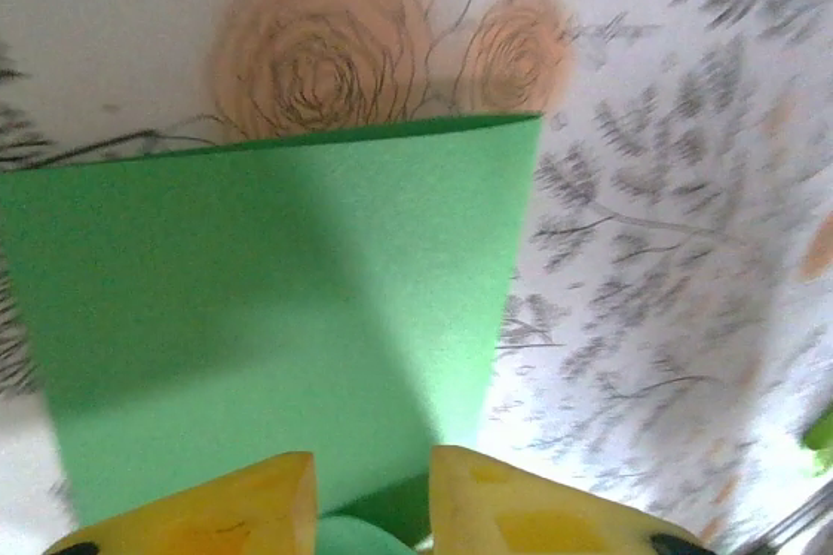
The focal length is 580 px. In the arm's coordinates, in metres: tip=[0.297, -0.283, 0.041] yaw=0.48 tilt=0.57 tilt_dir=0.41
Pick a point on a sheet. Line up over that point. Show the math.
Sheet: pixel (269, 309)
Going straight down, the gripper lands at: (290, 377)
Error right in the picture ≈ -0.003 m
Error up in the picture ≈ 0.017 m
Picture right, in the arm's axes = (cos(yaw), sin(yaw)) = (cos(0.48), sin(0.48)) = (0.887, 0.462)
Picture up, in the arm's axes = (-sin(yaw), cos(yaw)) = (-0.462, 0.887)
Move = error right × picture right + error up × picture up = -0.003 × (0.887, 0.462) + 0.017 × (-0.462, 0.887) = (-0.011, 0.014) m
Target = tip + move = (0.297, -0.283) + (-0.011, 0.014) = (0.286, -0.269) m
Distance to move = √((-0.011)² + 0.014²) = 0.018 m
Lined up before the move (within 0.02 m)? 0.018 < 0.02, so yes
